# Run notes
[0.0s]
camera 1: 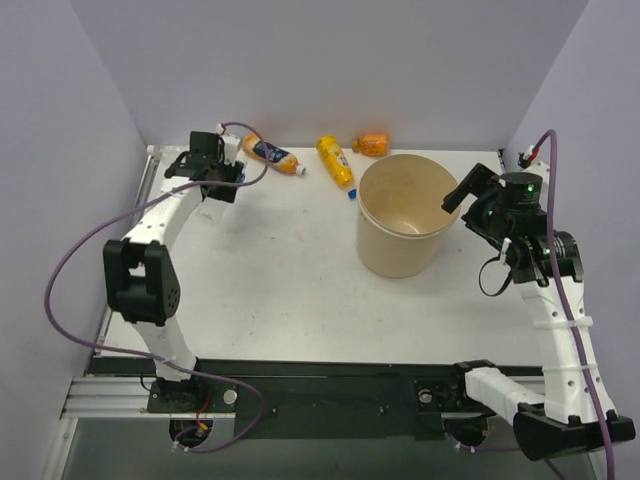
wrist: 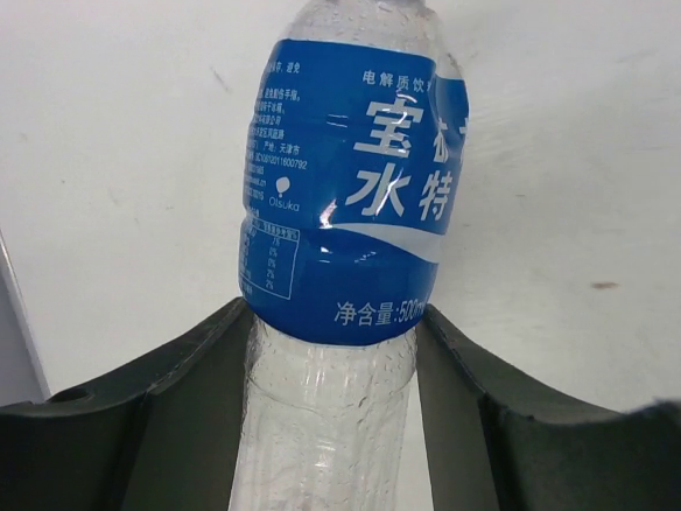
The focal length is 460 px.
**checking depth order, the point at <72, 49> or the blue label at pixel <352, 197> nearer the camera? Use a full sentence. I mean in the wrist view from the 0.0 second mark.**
Between the blue label at pixel <352, 197> and the point at <72, 49>, the nearer to the camera turns out to be the blue label at pixel <352, 197>.

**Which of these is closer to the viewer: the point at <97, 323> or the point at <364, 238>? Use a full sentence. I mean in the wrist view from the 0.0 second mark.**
Between the point at <97, 323> and the point at <364, 238>, the lens is nearest to the point at <364, 238>.

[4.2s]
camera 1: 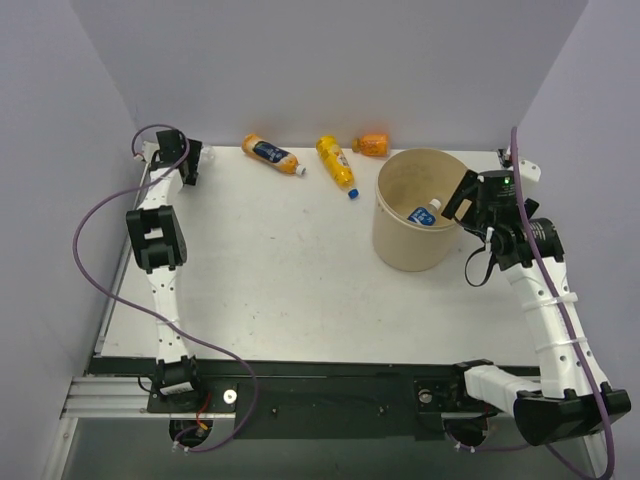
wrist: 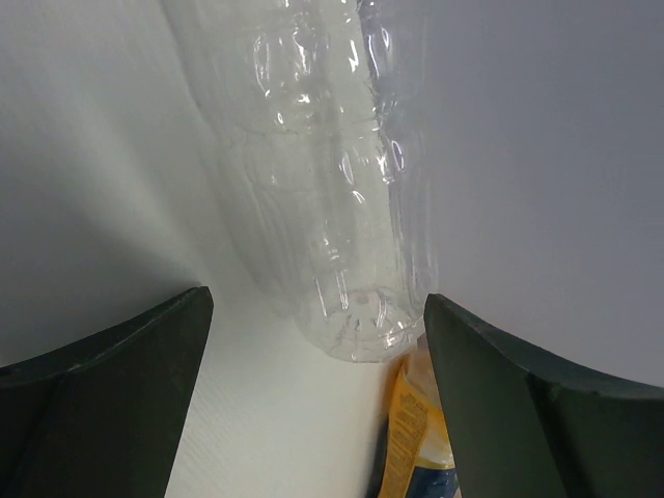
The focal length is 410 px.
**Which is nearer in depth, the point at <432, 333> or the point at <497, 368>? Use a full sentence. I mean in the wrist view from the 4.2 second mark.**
Looking at the point at <432, 333> and the point at <497, 368>, what sits nearer the lens is the point at <497, 368>.

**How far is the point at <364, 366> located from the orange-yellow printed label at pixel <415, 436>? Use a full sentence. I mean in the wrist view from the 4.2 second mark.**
The distance from the point at <364, 366> to the orange-yellow printed label at pixel <415, 436> is 59 millimeters.

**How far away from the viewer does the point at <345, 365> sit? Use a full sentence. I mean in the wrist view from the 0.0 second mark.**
Measured from the camera, the point at <345, 365> is 123 millimeters away.

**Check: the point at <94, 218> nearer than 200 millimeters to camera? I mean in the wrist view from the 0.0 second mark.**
No.

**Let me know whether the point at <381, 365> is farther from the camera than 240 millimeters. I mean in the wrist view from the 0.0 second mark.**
No.

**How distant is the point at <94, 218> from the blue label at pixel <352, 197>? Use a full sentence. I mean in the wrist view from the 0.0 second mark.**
The vector from the blue label at pixel <352, 197> to the point at <94, 218> has a length of 265 millimeters.

